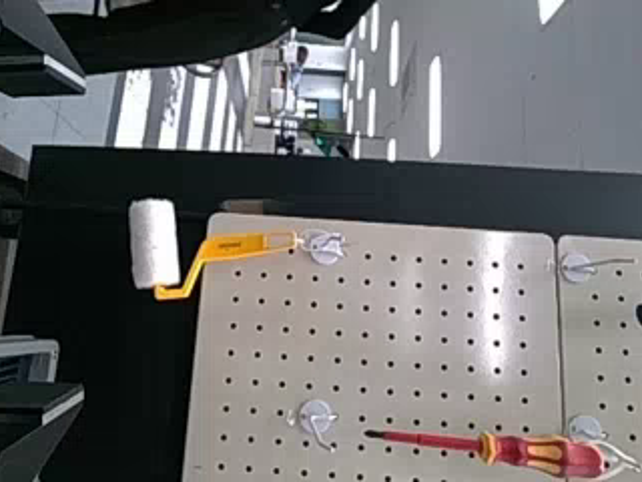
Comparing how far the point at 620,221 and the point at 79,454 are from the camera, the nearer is the point at 79,454.
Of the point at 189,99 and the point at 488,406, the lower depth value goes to the point at 488,406.
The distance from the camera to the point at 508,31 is 263.7 cm.
